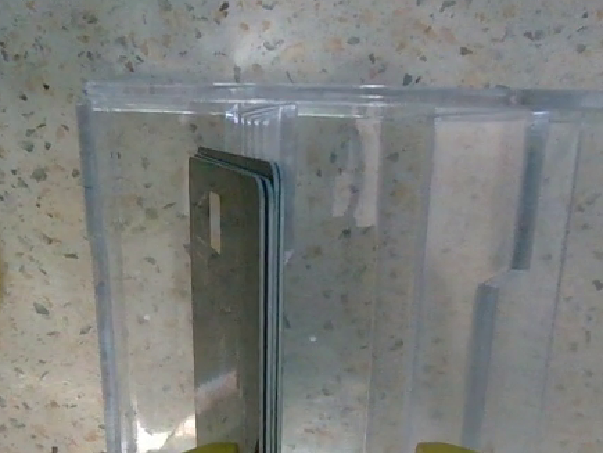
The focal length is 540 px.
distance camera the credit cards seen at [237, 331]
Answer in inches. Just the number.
4
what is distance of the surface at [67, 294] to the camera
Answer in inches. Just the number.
6
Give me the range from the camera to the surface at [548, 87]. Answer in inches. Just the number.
5
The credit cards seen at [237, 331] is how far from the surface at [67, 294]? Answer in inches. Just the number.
3
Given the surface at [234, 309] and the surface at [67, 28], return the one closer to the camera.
surface at [234, 309]
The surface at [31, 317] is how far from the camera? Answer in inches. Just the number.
6
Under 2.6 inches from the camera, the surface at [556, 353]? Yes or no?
no
